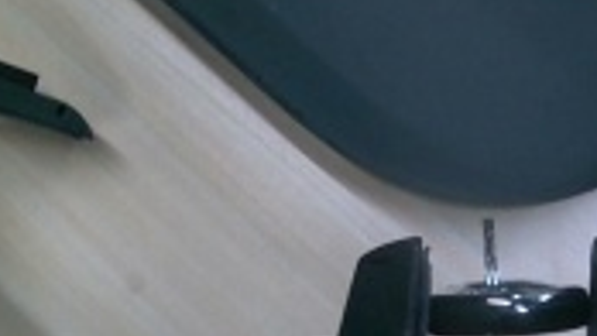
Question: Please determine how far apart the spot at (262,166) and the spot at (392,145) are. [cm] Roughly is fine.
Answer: ~4 centimeters

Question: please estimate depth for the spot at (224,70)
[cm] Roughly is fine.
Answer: ~25 centimeters

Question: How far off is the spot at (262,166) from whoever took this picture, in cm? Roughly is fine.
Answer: ~24 centimeters

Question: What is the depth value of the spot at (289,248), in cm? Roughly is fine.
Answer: ~24 centimeters

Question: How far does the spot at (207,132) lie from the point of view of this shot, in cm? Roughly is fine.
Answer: ~25 centimeters

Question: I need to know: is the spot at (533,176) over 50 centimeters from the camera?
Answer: No

